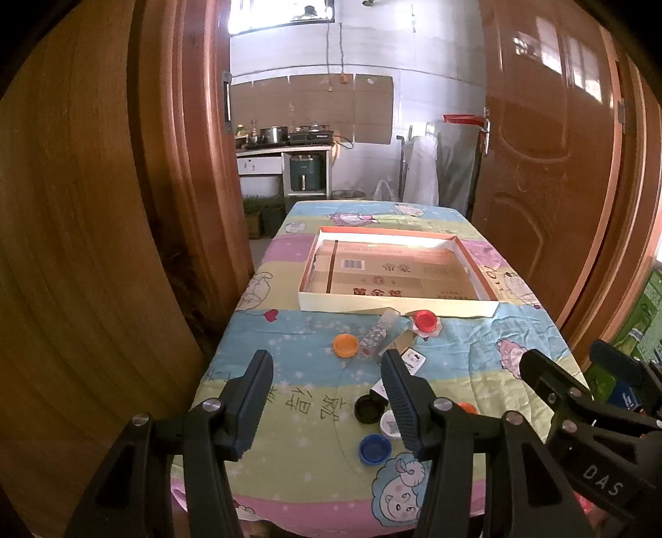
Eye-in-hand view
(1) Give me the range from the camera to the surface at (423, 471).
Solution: approx. 176 mm
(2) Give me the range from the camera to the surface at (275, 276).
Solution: approx. 424 mm
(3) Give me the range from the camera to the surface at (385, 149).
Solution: approx. 1957 mm
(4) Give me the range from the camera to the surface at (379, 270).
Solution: approx. 427 mm
